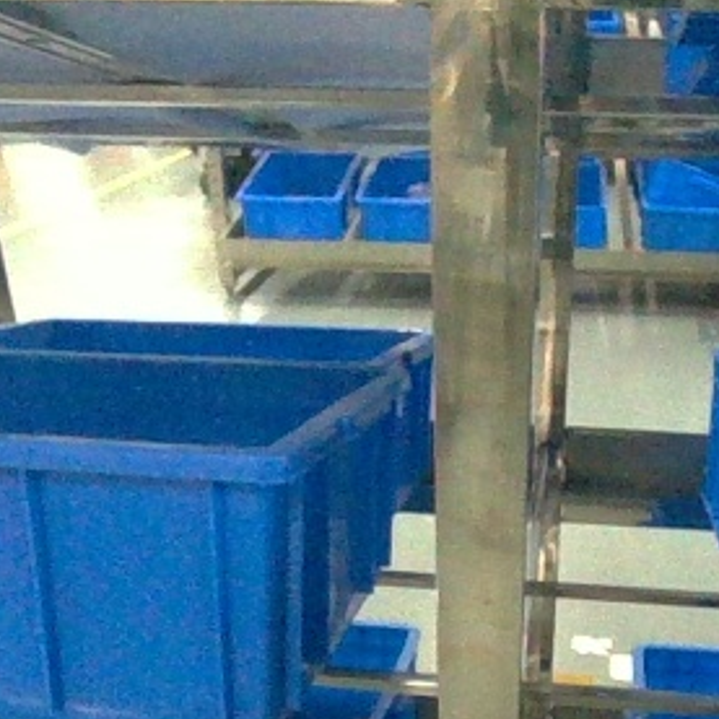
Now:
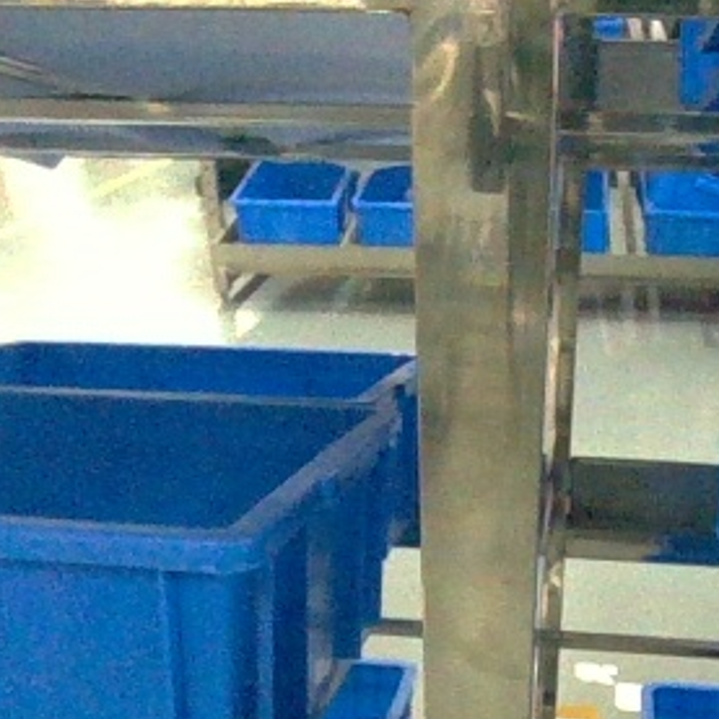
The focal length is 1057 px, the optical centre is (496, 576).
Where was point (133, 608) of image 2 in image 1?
[184, 516]
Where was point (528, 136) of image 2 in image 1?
[521, 99]
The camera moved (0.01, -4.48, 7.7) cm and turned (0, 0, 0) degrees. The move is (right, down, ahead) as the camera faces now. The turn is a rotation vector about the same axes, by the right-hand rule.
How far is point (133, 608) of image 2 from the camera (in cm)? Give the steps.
Same point in image 1: (184, 516)
Lens distortion: small
Without the rotation = (184, 516) rotated by (0, 0, 0) degrees = (184, 516)
Disparity in y = 516 - 608 = -92 px
Pixels from centre = 516 - 576 = -60 px
Depth = (focal length × move down - pixels from centre × move ahead) / disparity = (1057 × (-4.48) - (-60) × 7.7) / (-92) = (-4735.36 - (-462)) / (-92) = -4273.36 / (-92) = 46.4 cm
